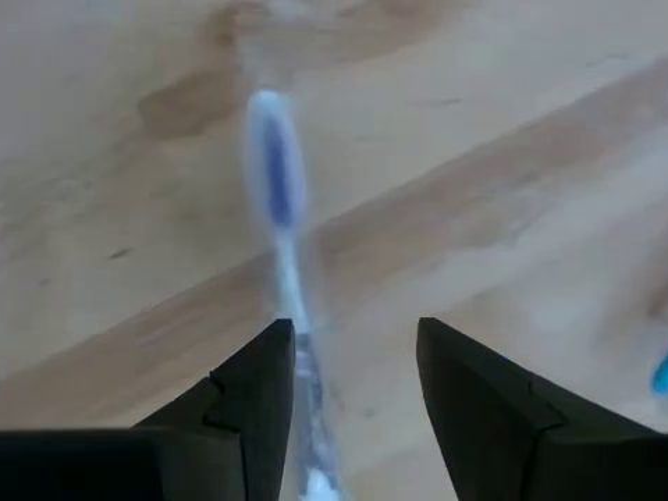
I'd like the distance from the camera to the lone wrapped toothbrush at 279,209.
Roughly 11.8 cm.
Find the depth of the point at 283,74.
The camera is 10.6 cm from the point at 283,74.
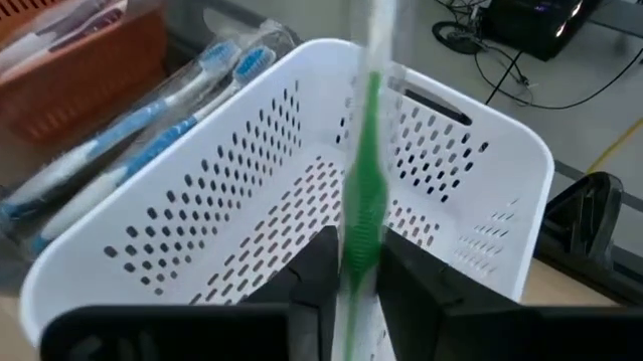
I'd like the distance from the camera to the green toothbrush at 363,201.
Roughly 8.4 cm.
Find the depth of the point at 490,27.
The camera is 196.1 cm from the point at 490,27.
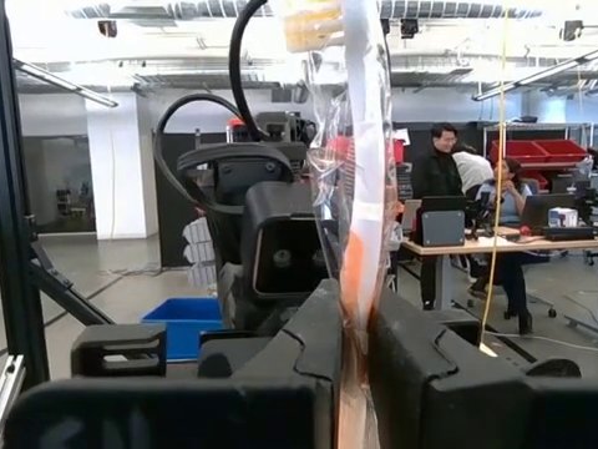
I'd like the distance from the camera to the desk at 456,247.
Roughly 211.4 cm.
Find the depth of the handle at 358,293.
The camera is 8.6 cm from the handle at 358,293.
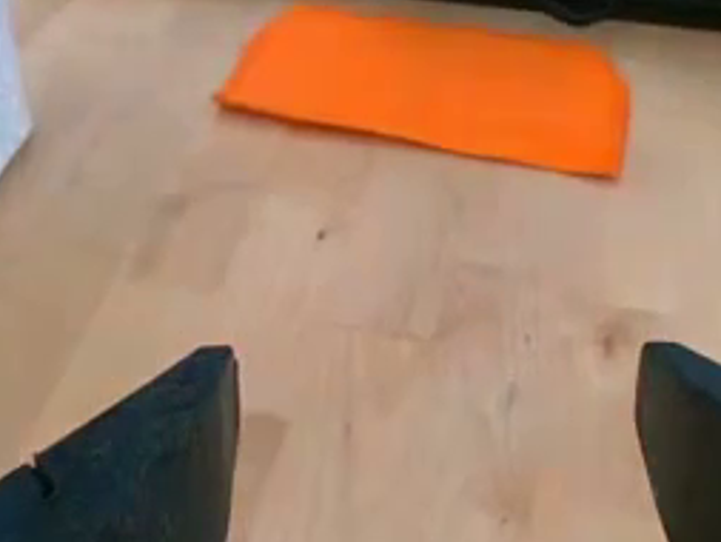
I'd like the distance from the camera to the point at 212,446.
Roughly 9.2 cm.
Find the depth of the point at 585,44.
The camera is 49.0 cm from the point at 585,44.
